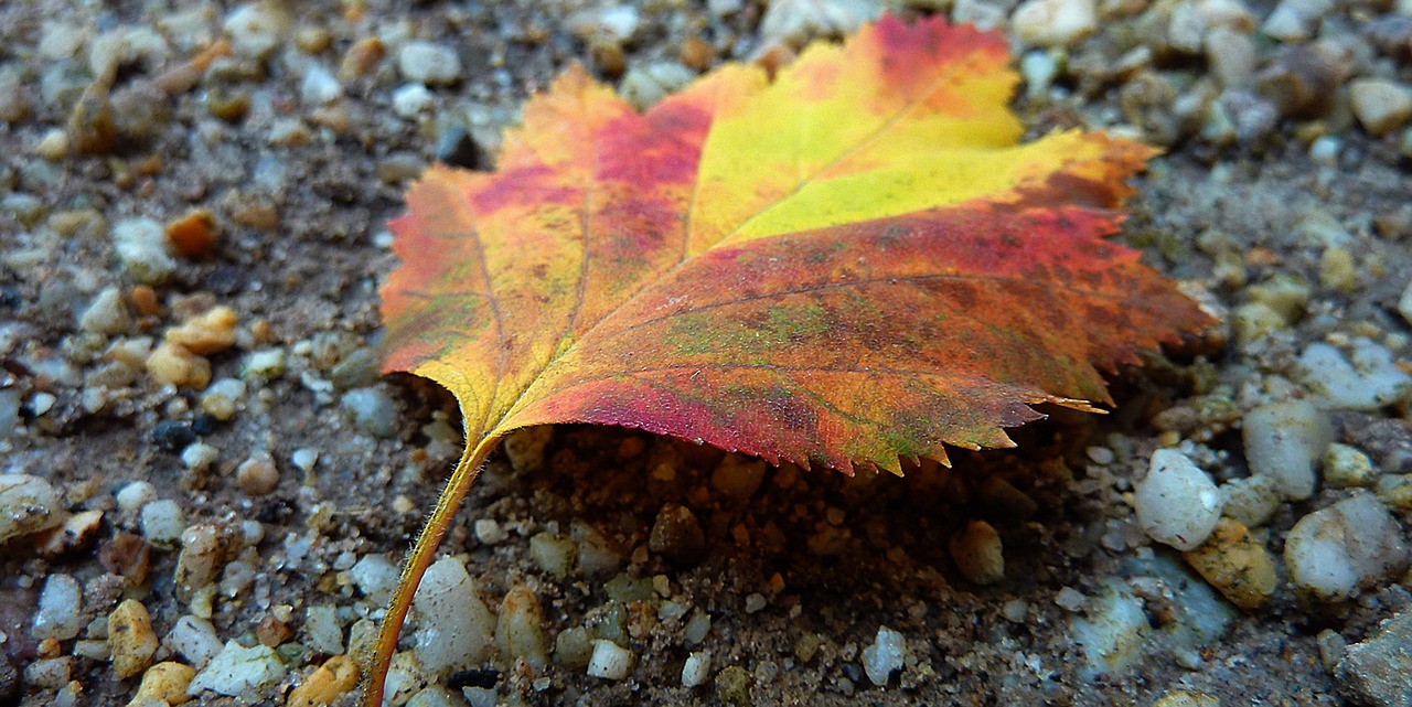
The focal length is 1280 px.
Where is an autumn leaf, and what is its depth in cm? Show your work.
Location: (774, 267)
Edges: (384, 307), (1113, 227)
Apparent size = sqrt((1113 - 384)^2 + (307 - 227)^2) = 733 px
Actual size: about 4.7 cm
Distance = focal length * actual size / apparent size = 1280 * 4.7 / 733 = 8.2 cm
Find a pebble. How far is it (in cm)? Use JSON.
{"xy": [450, 619], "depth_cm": 7.7}
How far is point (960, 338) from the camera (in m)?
0.075
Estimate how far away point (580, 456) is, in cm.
8.5
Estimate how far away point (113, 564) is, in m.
0.079
